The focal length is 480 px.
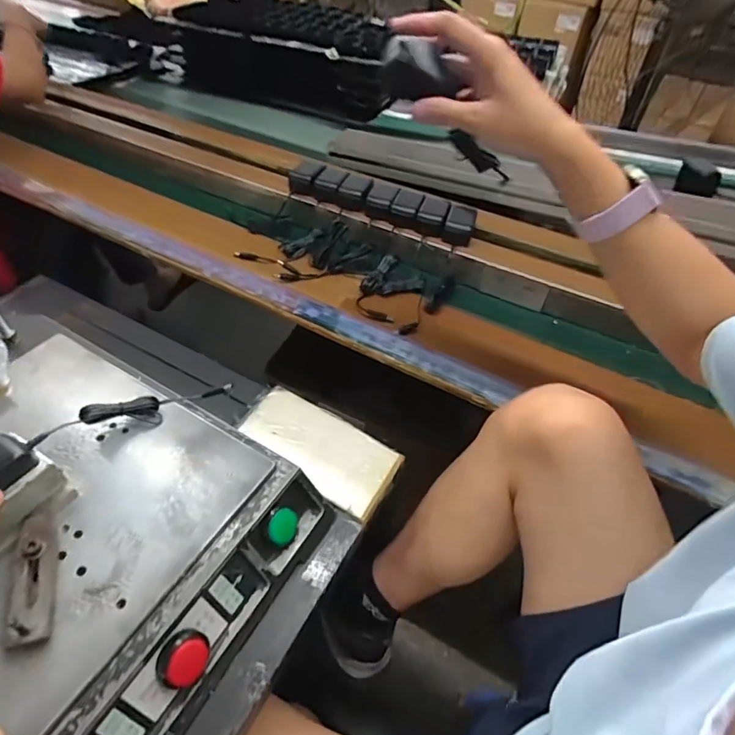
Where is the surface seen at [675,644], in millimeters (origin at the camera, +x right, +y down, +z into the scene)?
(158, 142, 245)

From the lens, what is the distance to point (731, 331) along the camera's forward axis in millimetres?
373

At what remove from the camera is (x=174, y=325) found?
1.641 metres

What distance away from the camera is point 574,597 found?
1.498ft

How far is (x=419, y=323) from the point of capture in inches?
26.12

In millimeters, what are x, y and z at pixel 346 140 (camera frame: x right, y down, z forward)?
(-38, -411, 867)

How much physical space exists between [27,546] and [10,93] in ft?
3.134

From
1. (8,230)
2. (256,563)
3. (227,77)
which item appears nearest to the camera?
(256,563)

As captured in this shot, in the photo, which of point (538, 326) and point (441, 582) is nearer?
point (441, 582)

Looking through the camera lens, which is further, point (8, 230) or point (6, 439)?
point (8, 230)

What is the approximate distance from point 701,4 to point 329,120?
834 millimetres

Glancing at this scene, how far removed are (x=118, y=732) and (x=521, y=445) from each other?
0.421m

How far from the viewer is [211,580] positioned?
431 millimetres

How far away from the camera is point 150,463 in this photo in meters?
0.493

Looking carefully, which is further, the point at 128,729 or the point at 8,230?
the point at 8,230

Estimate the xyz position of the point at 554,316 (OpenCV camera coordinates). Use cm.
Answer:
(26.6, -7.3, 68.1)

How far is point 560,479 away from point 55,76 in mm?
1431

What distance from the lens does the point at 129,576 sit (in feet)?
1.364

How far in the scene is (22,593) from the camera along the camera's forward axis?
0.387 meters

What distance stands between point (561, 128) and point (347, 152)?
1.862 ft

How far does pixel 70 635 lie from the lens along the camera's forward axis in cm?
38.1

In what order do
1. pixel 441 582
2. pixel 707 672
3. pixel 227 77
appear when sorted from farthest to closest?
pixel 227 77 → pixel 441 582 → pixel 707 672

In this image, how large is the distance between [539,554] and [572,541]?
37 millimetres
